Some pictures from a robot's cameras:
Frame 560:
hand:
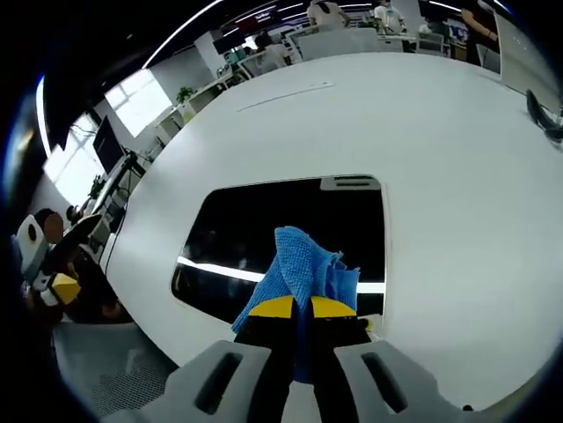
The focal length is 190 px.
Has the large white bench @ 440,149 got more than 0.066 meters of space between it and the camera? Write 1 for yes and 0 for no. 1
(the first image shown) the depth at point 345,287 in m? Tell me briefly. 0.111 meters or so.
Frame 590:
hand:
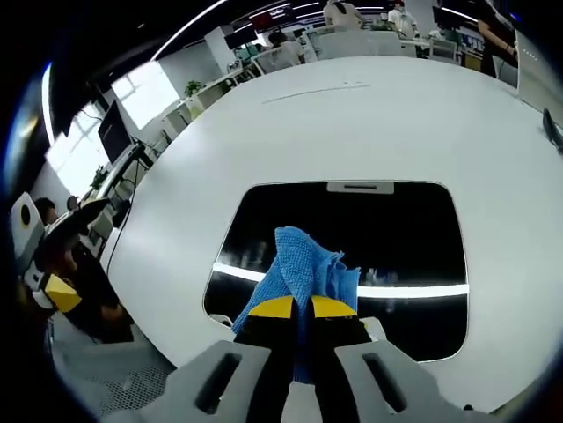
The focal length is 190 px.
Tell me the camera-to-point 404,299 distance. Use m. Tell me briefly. I'd estimate 0.103 meters.
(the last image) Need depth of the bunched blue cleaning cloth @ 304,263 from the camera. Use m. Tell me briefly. About 0.111 meters.
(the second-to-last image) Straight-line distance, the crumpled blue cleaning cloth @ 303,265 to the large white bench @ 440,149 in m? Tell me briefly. 0.216 meters
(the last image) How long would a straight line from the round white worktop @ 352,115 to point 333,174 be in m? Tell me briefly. Estimated: 0.159 meters.
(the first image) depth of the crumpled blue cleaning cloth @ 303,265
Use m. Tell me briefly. 0.110 meters, roughly.
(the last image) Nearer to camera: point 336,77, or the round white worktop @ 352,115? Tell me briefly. That would be the round white worktop @ 352,115.
